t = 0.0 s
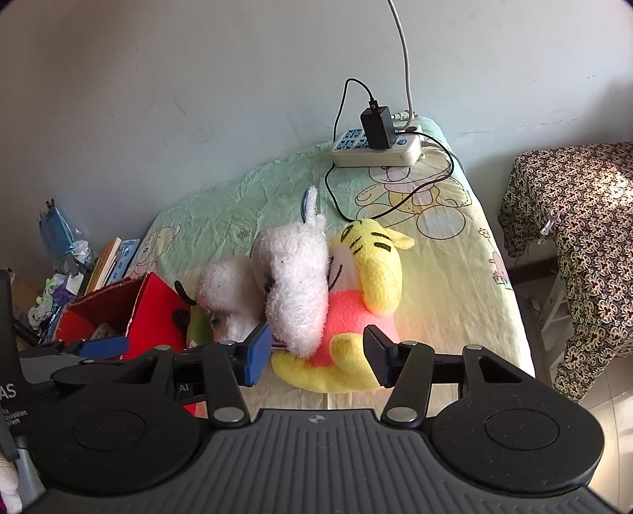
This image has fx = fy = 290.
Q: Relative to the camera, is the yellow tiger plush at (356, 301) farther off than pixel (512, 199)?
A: No.
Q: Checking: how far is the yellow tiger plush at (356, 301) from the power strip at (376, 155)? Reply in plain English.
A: It comes to 0.315 meters.
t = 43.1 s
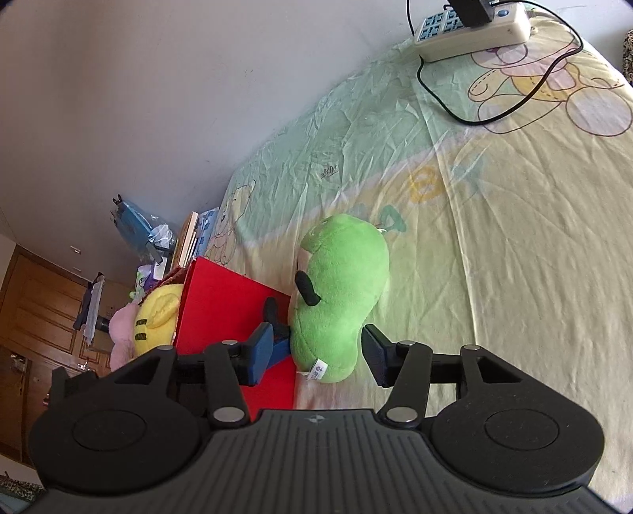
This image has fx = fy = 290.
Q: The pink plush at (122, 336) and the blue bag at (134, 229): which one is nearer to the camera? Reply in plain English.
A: The pink plush, I think.
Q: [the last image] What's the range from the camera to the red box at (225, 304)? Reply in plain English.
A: It's about 0.253 meters away.
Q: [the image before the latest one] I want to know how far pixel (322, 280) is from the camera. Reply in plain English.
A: Its depth is about 0.244 meters.
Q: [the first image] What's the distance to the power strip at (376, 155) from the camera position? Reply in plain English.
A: Depth: 0.472 meters.
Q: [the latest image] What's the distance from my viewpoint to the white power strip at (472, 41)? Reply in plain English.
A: Estimated at 0.245 meters.
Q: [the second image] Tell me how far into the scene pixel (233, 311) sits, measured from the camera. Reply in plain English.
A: It's 0.257 meters away.
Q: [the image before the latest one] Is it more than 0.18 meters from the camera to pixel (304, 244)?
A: Yes.
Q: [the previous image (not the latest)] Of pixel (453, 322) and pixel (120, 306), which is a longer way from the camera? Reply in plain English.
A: Looks like pixel (120, 306).
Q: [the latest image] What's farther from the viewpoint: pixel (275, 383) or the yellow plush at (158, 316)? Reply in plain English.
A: Pixel (275, 383).
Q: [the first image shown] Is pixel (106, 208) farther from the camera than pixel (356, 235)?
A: Yes.
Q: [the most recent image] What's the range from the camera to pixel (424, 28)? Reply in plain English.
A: The depth is 0.303 meters.
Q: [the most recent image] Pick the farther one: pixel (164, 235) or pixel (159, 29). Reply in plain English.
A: Pixel (164, 235) lies farther out.
